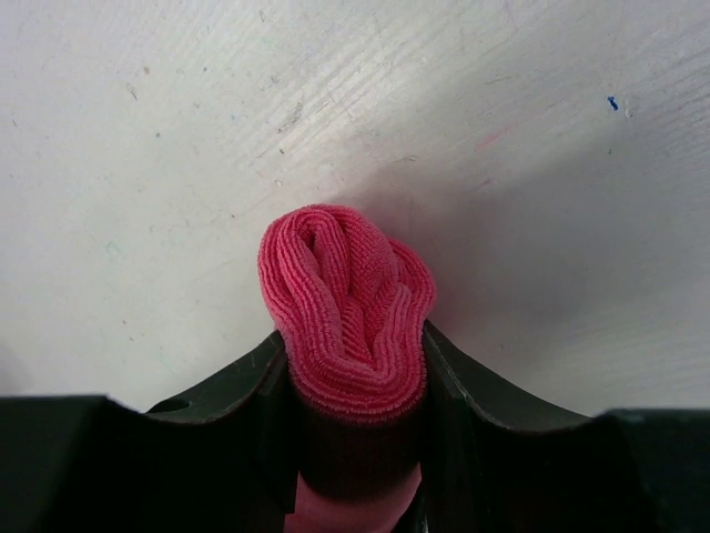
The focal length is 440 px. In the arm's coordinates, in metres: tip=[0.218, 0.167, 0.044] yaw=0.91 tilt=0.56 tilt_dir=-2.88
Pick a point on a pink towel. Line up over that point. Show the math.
Pink towel: pixel (348, 293)
Going straight down, the gripper lands at: (401, 275)
Offset right in the picture ≈ 0.002 m
Offset up in the picture ≈ 0.020 m, after correcting for the viewing angle (in raw pixels, the point is below the landing spot)
Picture right, in the arm's axes = (cos(yaw), sin(yaw)) = (cos(0.91), sin(0.91)) = (0.614, 0.790)
Picture up, in the arm's axes = (-sin(yaw), cos(yaw)) = (-0.790, 0.614)
Move = offset right * picture right + offset up * picture up = 0.002 * (0.614, 0.790) + 0.020 * (-0.790, 0.614) = (-0.015, 0.014) m
Target = tip + move = (0.218, 0.167) + (-0.015, 0.014) = (0.203, 0.181) m
Distance to move = sqrt((-0.015)^2 + 0.014^2) = 0.021 m
Lined up before the move (within 0.02 m)? 0.021 >= 0.02, so no
